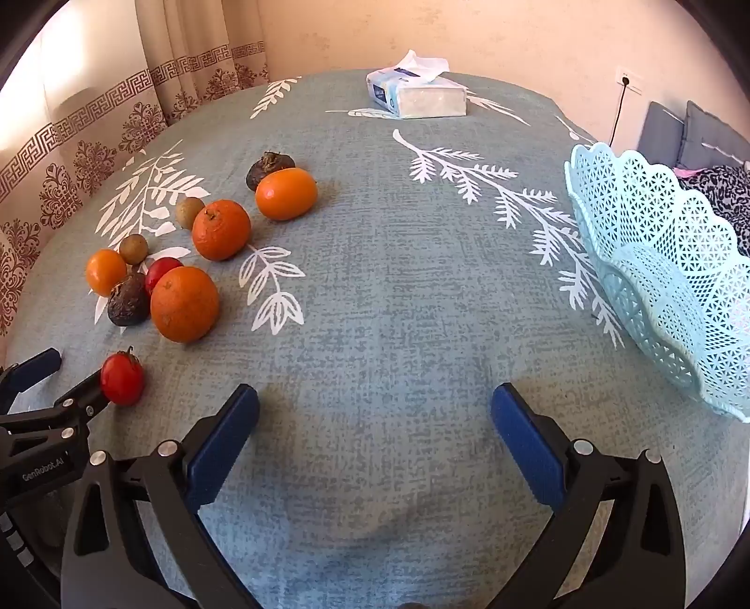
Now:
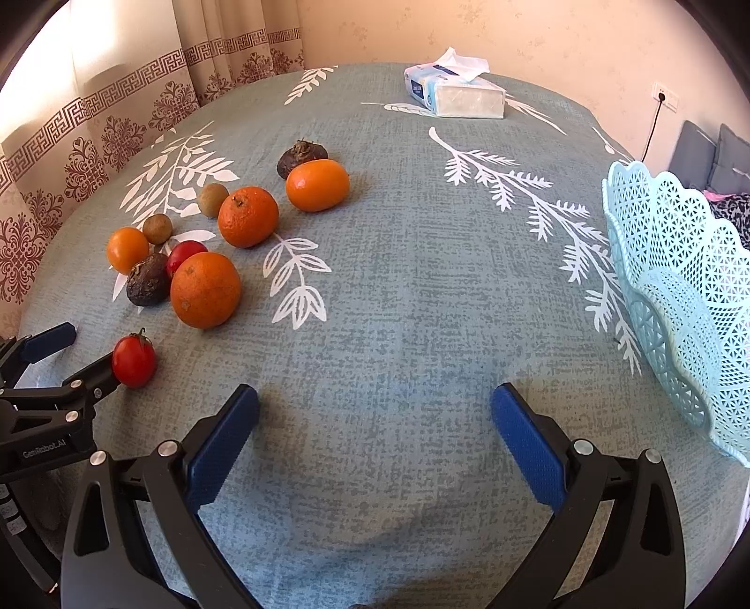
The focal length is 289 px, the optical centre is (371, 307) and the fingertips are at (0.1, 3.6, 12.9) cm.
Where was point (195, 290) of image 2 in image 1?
[175, 304]
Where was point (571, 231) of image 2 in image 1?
[539, 217]
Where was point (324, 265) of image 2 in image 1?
[297, 270]
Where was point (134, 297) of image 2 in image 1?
[116, 317]
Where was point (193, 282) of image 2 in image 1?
[172, 296]
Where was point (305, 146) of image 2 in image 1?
[273, 157]
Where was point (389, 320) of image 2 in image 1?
[365, 317]
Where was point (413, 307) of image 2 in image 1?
[387, 303]
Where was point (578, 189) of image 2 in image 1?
[543, 176]
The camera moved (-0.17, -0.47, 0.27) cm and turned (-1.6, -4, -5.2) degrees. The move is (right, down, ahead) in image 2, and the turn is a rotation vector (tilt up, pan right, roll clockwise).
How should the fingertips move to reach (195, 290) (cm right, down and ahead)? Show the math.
Match in image 1: (175, 304)
Lens distortion: too large to triangulate
Depth ≈ 11.6 cm
Right of the camera ≈ -8.1 cm
Down from the camera ≈ -0.8 cm
Offset = (right, down, depth) − fingertips = (-8.1, -0.8, 11.6) − (0.1, 3.6, 12.9) = (-8.2, -4.4, -1.3) cm
Would the fingertips close on that exact spot? no
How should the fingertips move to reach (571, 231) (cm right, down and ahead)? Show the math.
Match in image 1: (539, 217)
Lens distortion: too large to triangulate
Depth ≈ 16.0 cm
Right of the camera ≈ 13.8 cm
Down from the camera ≈ -5.2 cm
Offset = (right, down, depth) − fingertips = (13.8, -5.2, 16.0) − (0.1, 3.6, 12.9) = (13.7, -8.8, 3.1) cm
Would the fingertips close on that exact spot? no
